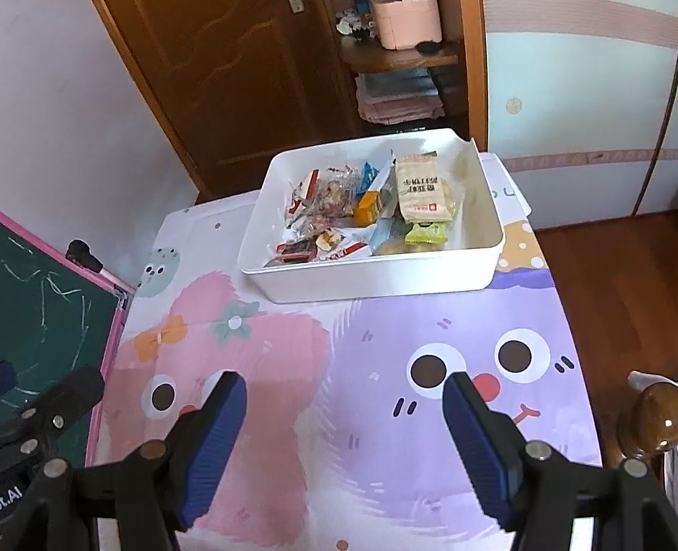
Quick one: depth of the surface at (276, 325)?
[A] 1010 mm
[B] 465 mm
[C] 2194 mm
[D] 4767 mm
B
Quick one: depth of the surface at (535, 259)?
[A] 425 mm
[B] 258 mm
A
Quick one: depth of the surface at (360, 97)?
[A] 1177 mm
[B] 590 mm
A
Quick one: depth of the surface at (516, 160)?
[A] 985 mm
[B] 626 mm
A
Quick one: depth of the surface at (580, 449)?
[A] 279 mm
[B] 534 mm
A
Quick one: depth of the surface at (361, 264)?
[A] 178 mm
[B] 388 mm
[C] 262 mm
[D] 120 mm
B
